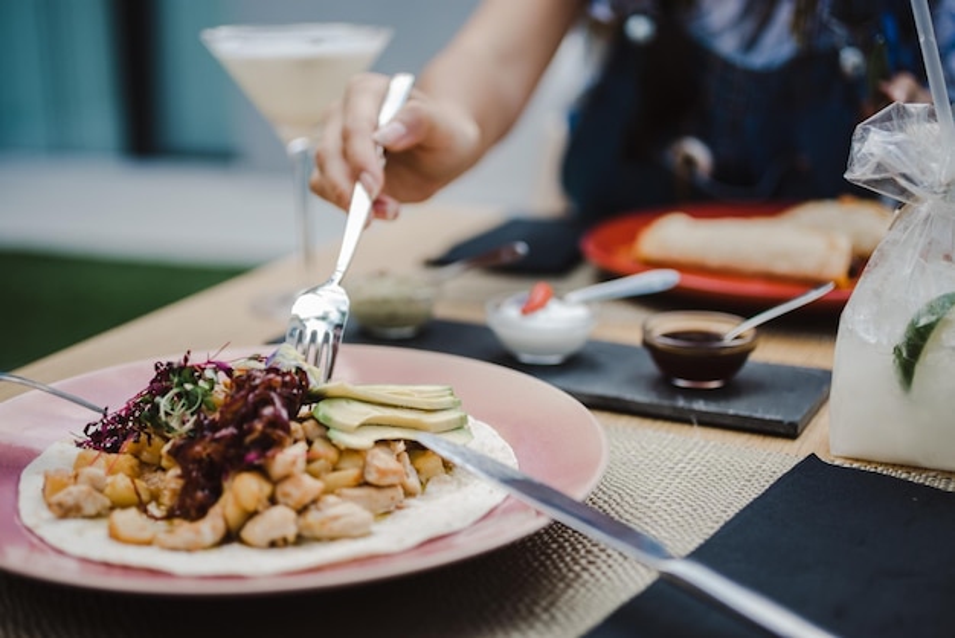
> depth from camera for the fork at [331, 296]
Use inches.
I'd estimate 38.2 in.
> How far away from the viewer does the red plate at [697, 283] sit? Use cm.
I'd say 116.3 cm.
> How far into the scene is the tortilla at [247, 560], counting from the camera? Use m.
0.759 m from the camera.
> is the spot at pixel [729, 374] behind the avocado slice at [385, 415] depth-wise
Yes
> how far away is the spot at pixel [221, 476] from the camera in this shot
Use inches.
Its depth is about 31.4 in.
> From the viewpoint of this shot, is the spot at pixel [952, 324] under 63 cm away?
No
